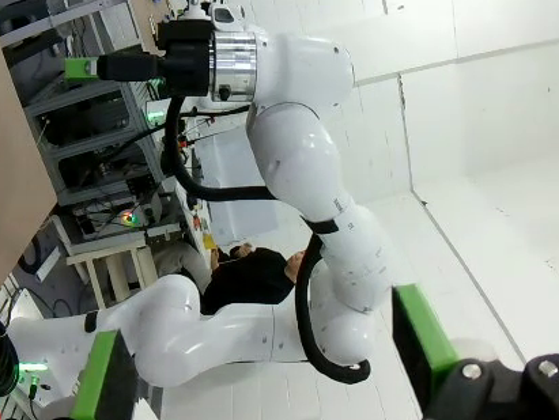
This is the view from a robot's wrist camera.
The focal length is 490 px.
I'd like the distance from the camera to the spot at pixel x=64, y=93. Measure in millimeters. 2354 mm
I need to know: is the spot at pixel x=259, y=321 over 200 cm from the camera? Nope
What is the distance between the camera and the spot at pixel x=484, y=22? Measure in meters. 3.582 m
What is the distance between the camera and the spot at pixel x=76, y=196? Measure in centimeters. 258.8 cm
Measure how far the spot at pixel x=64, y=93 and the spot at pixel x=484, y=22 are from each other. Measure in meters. 3.193 m
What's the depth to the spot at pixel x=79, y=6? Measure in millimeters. 1904 mm
